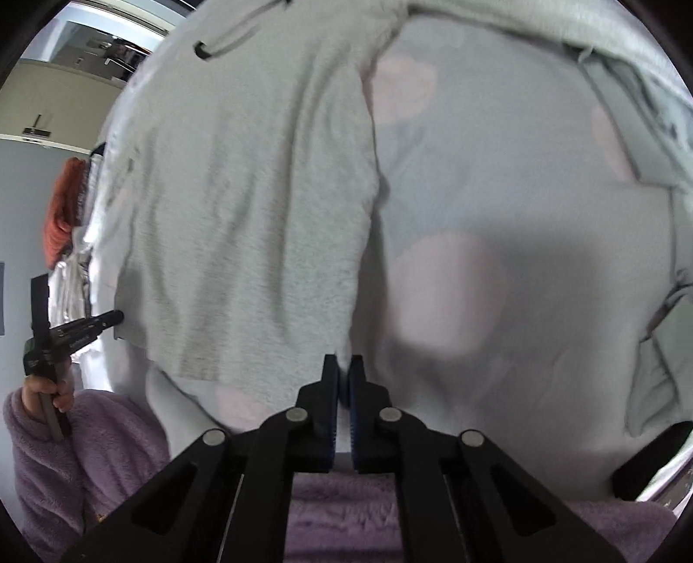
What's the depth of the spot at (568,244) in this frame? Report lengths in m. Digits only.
0.105
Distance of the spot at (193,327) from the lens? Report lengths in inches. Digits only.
8.7
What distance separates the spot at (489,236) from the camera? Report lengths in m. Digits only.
0.126
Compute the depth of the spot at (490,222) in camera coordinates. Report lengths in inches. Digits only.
4.9
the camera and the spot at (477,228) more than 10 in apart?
No
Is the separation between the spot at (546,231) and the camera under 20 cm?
Yes
